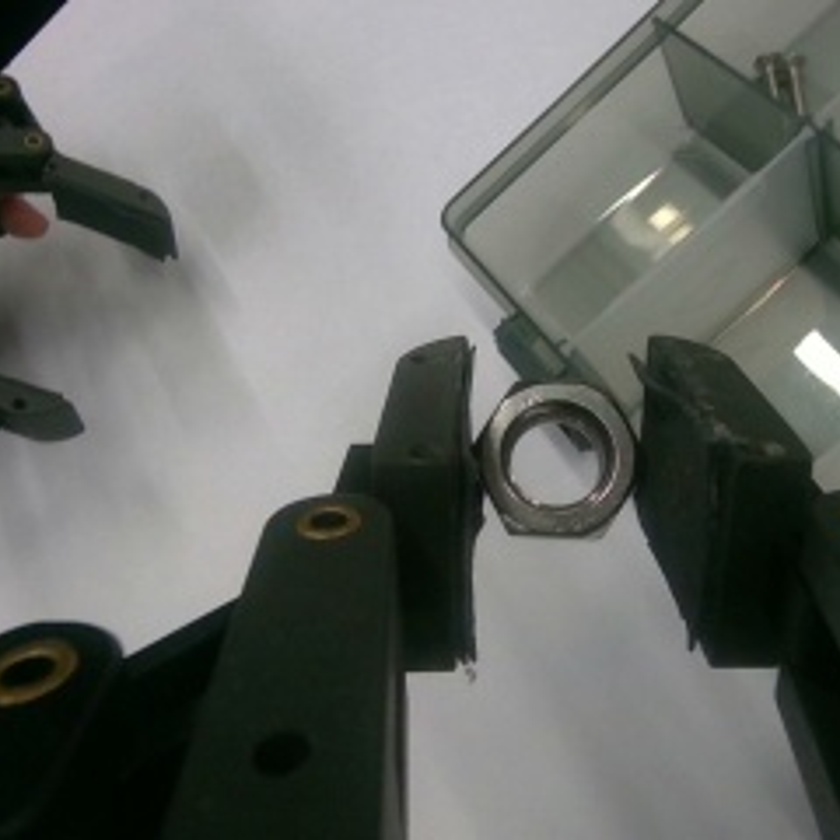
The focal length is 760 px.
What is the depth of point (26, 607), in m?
0.26
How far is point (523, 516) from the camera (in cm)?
9.3
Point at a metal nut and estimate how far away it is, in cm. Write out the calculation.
Pixel: (572, 407)
Edges: (558, 386), (558, 533)
Apparent size = 533 − 386 = 147 px
Actual size ≈ 1.8 cm
Depth = focal length × actual size / apparent size = 760 × 1.8 / 147 = 9.3 cm
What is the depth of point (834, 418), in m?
0.16
